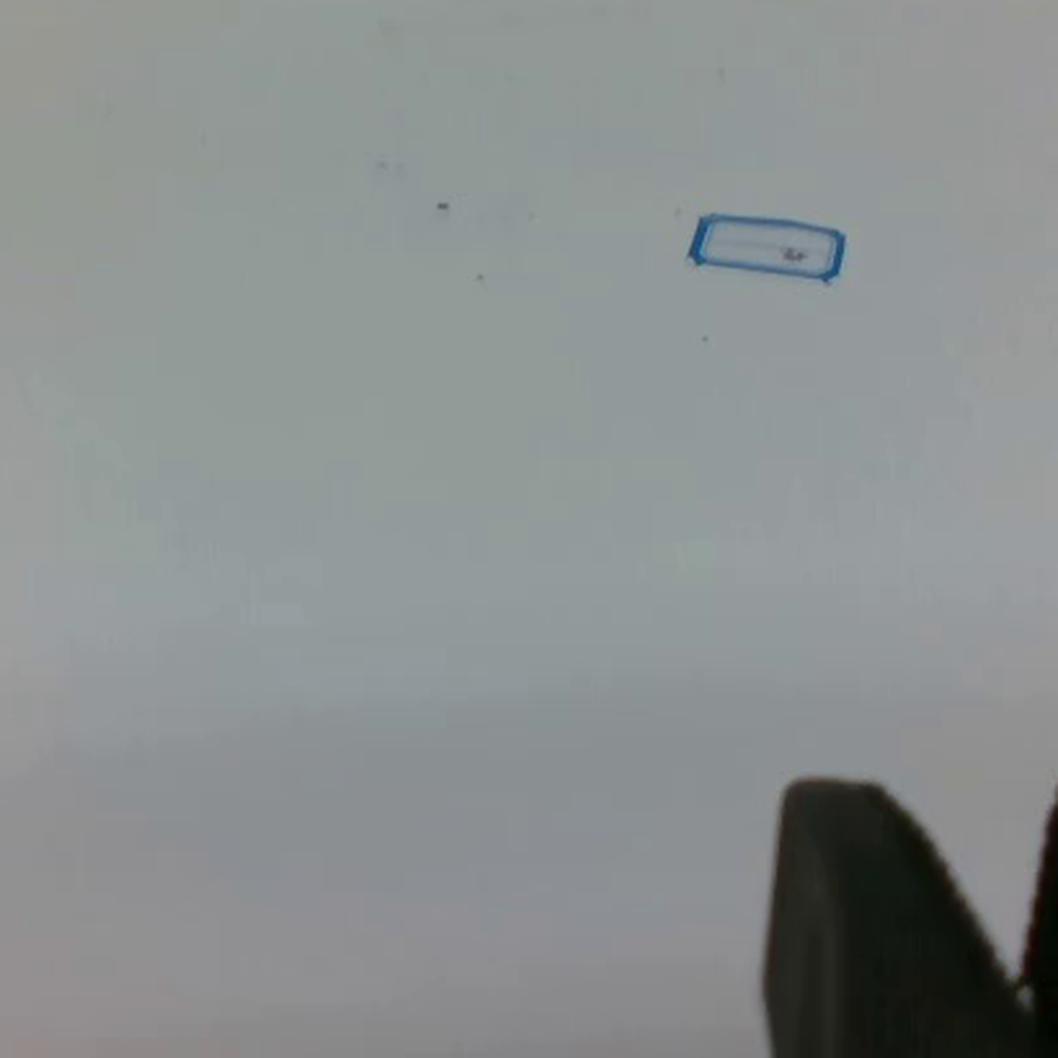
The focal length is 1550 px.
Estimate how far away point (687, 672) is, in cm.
32.9
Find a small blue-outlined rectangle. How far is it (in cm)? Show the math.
Position in the image: (780, 246)
Opposite edges: (694, 236), (843, 255)
Apparent span = sqrt((843 - 694)^2 + (255 - 236)^2) = 150 px
Actual span ≈ 3.9 cm
Distance from the camera = focal length * actual span / apparent span = 1550 * 3.9 / 150 = 40.3 cm
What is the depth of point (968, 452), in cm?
36.7
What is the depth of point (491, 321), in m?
0.410
